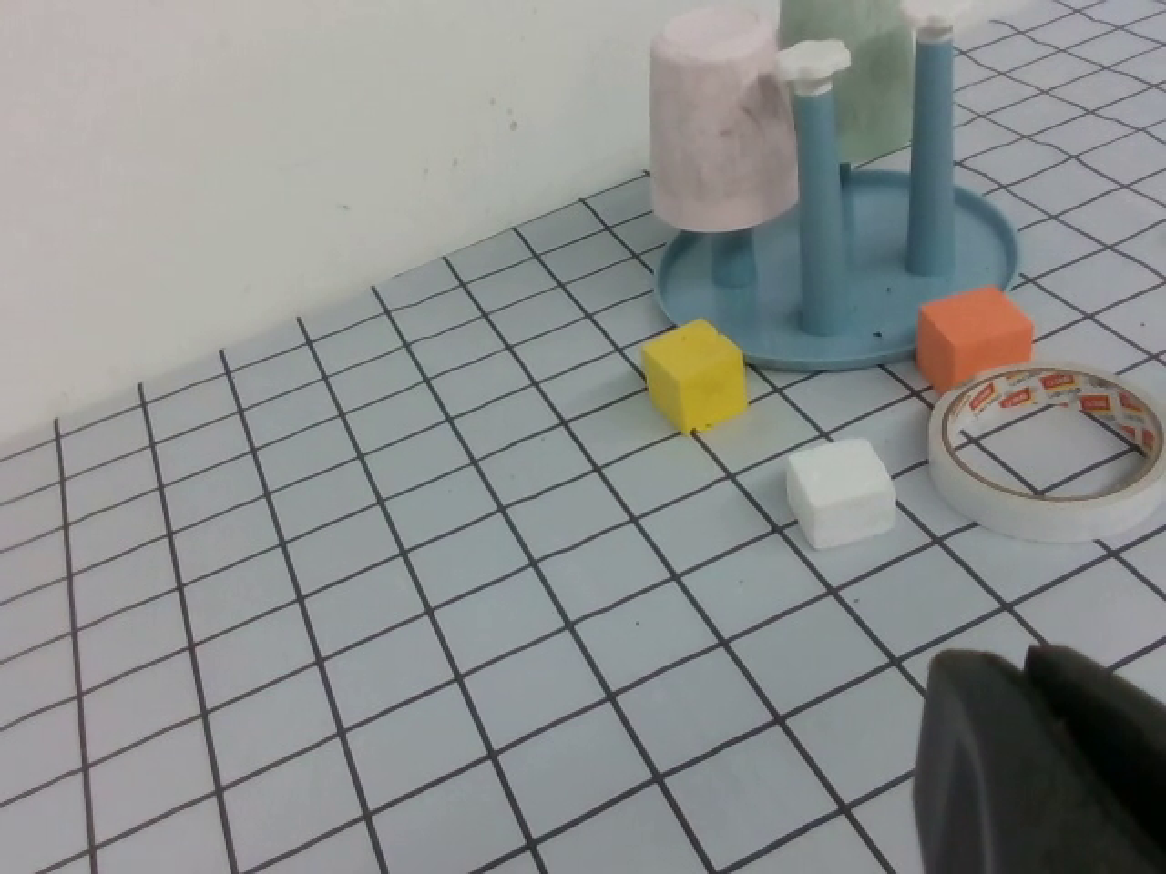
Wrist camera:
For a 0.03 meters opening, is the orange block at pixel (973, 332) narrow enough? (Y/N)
N
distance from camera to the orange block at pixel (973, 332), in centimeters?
about 48.0 centimeters
